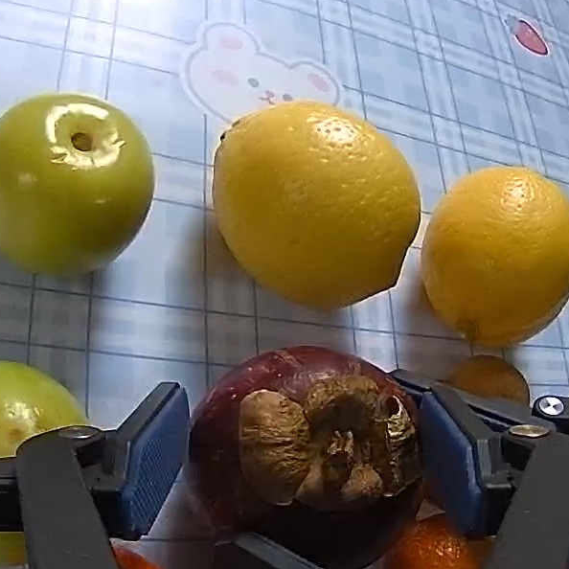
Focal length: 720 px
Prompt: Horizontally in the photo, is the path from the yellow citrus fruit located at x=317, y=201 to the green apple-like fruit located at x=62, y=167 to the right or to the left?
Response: Left

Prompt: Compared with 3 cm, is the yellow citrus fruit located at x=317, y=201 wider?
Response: Yes

